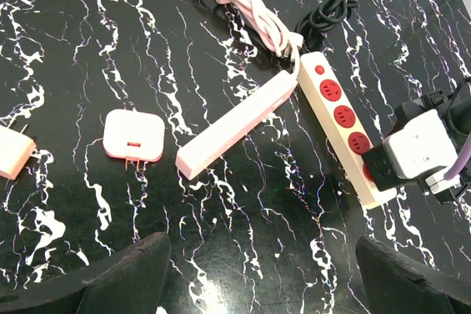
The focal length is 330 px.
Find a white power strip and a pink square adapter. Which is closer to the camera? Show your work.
White power strip: at (342, 125), depth ≈ 47.2 cm
Pink square adapter: at (134, 135), depth ≈ 37.3 cm
Compare the depths: 37.3 < 47.2
Closer to the camera: pink square adapter
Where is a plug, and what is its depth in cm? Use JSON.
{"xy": [17, 146], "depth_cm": 32.1}
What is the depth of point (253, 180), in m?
0.431
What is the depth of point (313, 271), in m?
0.427
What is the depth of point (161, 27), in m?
0.443
